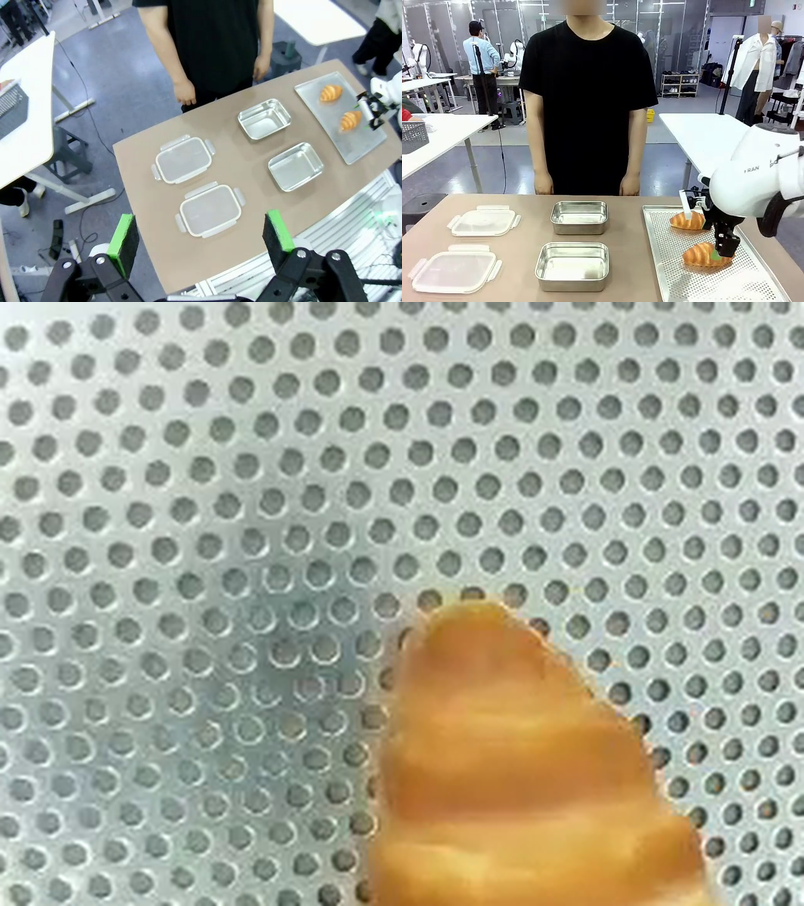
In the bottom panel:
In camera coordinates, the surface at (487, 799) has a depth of 7.1 in.
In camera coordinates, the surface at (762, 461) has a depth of 8.4 in.
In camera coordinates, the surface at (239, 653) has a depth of 8.2 in.
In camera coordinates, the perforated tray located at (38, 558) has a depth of 7.9 in.
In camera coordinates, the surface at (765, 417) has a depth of 8.4 in.
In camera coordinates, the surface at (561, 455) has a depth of 8.2 in.
